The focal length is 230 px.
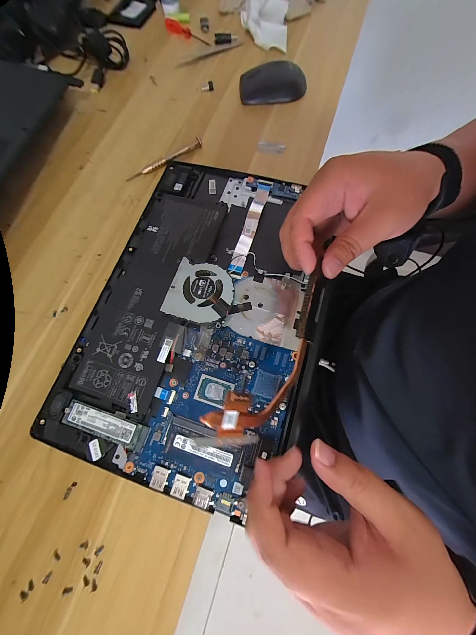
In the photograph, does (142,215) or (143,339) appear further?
(142,215)

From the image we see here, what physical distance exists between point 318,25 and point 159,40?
0.273 meters

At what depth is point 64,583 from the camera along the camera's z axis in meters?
0.193

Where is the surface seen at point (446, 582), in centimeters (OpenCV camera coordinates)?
(11.4, 14.5, 12.8)

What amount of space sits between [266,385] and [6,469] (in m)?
0.258

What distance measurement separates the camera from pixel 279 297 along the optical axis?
0.261 meters

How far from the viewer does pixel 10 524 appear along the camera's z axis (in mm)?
209

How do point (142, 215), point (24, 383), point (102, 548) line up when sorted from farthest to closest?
point (142, 215) → point (24, 383) → point (102, 548)

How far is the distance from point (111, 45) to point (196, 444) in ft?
1.929

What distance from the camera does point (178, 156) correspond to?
0.323 m

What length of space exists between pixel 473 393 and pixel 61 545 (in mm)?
366

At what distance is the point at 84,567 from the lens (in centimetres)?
19.7

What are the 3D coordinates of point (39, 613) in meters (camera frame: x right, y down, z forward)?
(-0.159, 0.237, 0.186)

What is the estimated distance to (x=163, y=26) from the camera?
40.6 cm

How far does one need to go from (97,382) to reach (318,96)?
1.648ft

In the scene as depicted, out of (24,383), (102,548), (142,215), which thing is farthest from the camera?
(142,215)

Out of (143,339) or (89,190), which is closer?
(143,339)

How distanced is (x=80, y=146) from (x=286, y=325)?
15.35 inches

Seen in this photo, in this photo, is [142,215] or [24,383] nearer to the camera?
[24,383]

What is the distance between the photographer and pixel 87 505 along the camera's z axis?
211 millimetres

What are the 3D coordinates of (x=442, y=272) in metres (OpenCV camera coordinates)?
(0.214, -0.047, 0.244)

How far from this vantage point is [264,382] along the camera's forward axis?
0.233 metres

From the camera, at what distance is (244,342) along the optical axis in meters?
0.245
